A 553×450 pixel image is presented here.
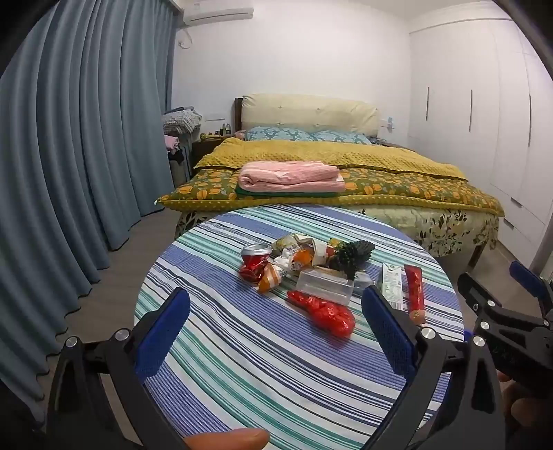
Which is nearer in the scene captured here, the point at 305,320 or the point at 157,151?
the point at 305,320

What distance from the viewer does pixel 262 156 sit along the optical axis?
1.041 meters

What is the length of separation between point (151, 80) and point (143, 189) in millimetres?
1020

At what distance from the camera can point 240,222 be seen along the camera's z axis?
0.589 meters

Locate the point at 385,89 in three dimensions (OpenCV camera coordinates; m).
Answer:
(1.485, -1.922, 2.132)

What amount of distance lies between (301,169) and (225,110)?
2.165 metres

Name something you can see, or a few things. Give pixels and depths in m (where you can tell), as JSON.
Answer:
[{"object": "bed", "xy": [345, 162], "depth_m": 1.051}, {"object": "glossy red crinkled bag", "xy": [325, 313], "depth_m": 0.292}, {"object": "table", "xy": [241, 363], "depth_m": 0.249}, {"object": "crushed red can", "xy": [254, 263], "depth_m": 0.372}, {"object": "clear hard plastic box", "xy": [325, 285]}]

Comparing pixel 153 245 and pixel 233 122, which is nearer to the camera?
pixel 153 245

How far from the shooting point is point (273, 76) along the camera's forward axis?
2068 millimetres

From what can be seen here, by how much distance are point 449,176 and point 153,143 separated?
2348 mm

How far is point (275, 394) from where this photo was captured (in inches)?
8.24

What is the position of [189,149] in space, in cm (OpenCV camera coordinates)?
(-100.0, -94.4, 218.3)

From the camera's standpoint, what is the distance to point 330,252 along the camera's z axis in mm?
425

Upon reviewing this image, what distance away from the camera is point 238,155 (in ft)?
3.310

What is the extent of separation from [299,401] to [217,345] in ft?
0.463

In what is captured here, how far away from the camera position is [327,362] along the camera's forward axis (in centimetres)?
24.9

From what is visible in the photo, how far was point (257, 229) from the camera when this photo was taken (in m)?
0.554

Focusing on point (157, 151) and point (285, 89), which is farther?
point (285, 89)
